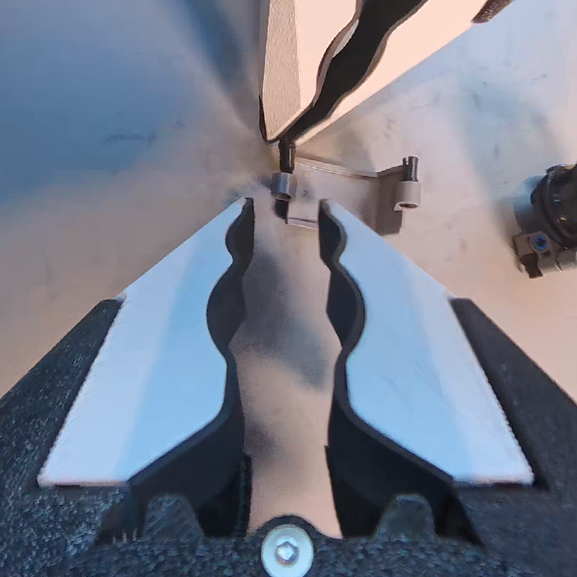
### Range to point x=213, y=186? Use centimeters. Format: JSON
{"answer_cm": 15.5}

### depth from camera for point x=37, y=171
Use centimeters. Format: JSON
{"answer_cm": 14.4}

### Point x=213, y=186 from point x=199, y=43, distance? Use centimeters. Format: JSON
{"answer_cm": 5.2}

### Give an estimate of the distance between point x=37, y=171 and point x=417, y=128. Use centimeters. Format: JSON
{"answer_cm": 13.2}

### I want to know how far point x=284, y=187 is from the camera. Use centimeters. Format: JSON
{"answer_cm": 15.2}

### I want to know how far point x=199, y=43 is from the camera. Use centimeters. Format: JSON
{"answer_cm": 15.7}

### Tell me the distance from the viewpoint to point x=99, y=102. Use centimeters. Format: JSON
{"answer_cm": 14.9}

